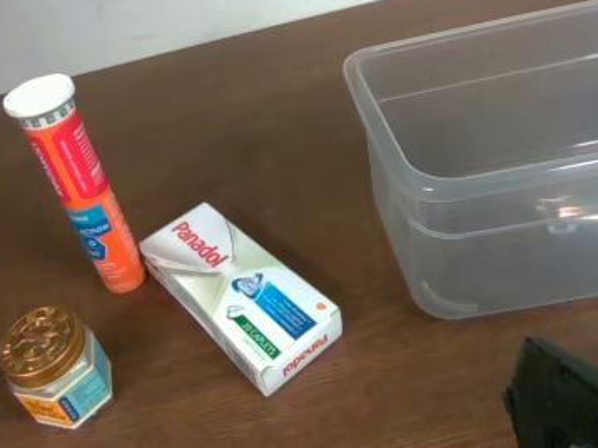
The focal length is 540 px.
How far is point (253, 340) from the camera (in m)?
0.259
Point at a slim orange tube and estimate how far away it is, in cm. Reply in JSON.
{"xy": [81, 199], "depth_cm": 28.8}
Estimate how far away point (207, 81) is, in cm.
53.1
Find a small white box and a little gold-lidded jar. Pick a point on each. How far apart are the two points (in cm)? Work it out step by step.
Small white box: at (239, 296), depth ~ 28.0 cm
Little gold-lidded jar: at (54, 366), depth ~ 24.2 cm
Offset across the image ~ 8.5 cm
Depth offset = 28.0 - 24.2 = 3.8 cm
Straight-line distance = sqrt(offset across the image**2 + depth offset**2) = sqrt(8.5**2 + 3.8**2) = 9.3 cm
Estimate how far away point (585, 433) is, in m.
0.075
